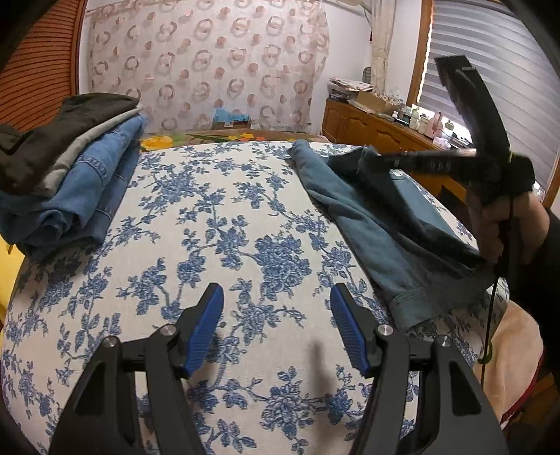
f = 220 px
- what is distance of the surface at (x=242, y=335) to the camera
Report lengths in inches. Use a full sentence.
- The z-distance from the camera to the surface at (x=242, y=335) is 5 inches.
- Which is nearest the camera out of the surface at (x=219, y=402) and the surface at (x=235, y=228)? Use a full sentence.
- Comparing the surface at (x=219, y=402) and the surface at (x=235, y=228), the smaller distance from the camera belongs to the surface at (x=219, y=402).
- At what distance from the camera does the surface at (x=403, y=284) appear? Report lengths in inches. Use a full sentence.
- The surface at (x=403, y=284) lies at roughly 6 inches from the camera.
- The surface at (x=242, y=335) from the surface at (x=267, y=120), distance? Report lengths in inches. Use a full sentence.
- distance from the surface at (x=242, y=335) to the surface at (x=267, y=120) is roughly 85 inches
